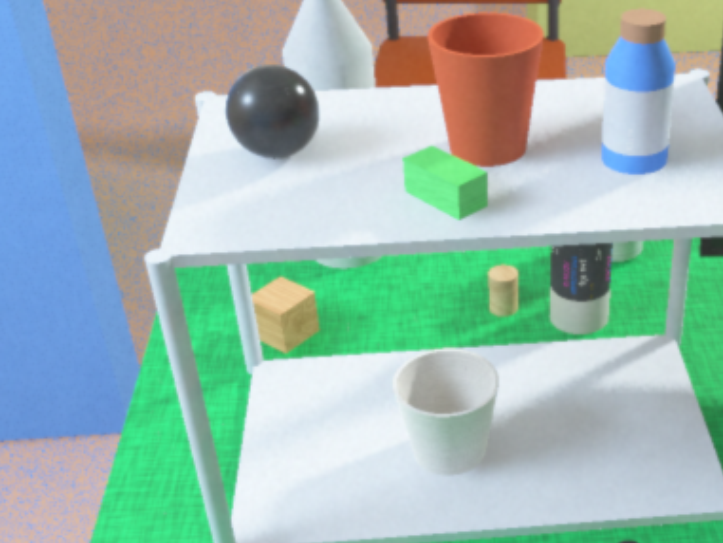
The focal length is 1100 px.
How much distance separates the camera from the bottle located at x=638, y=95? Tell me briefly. Estimated at 29 in.
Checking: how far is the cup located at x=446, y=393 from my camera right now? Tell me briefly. Depth: 38 in.
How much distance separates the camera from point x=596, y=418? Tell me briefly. About 38 in from the camera.
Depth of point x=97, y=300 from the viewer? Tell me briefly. About 83 in from the camera.
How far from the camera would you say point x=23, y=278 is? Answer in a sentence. That's 81 in.
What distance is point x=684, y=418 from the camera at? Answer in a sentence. That's 37 in.
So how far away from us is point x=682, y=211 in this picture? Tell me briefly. 28 in, roughly.
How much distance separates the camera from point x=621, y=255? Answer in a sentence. It's about 46 in away.
